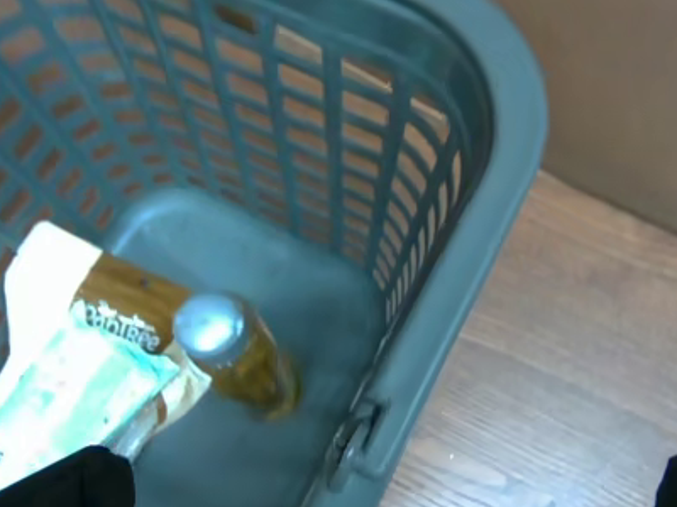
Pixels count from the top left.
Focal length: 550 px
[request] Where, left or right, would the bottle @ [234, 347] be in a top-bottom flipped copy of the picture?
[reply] left
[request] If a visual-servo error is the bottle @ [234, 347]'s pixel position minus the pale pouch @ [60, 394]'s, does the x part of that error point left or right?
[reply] right
